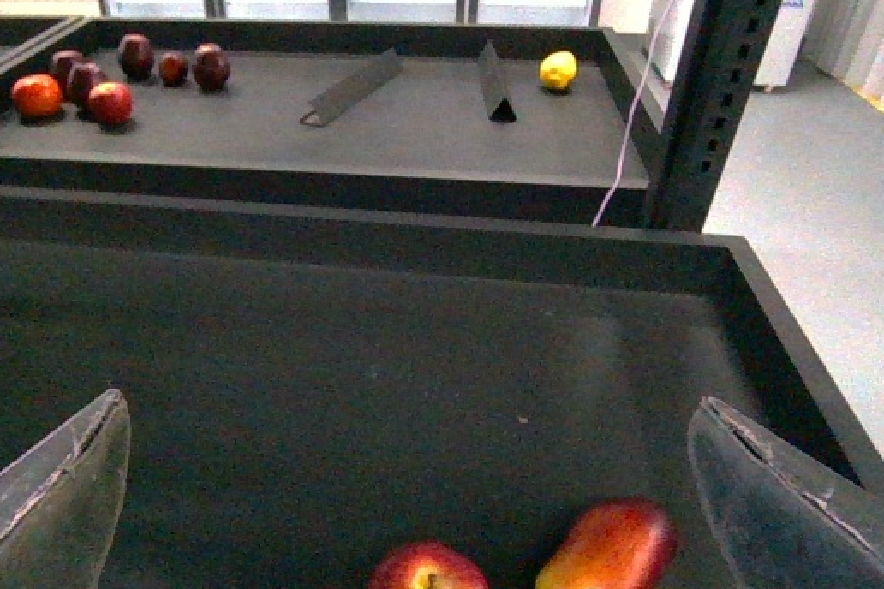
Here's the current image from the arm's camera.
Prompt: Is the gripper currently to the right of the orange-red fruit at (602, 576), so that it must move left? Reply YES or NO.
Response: NO

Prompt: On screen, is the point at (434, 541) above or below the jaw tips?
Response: In the picture, the point at (434, 541) is below the jaw tips.

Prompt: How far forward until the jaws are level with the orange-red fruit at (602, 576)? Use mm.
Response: 208 mm in the pointing direction.

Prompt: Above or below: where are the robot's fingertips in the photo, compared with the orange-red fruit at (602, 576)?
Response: In the photo, the robot's fingertips are above the orange-red fruit at (602, 576).

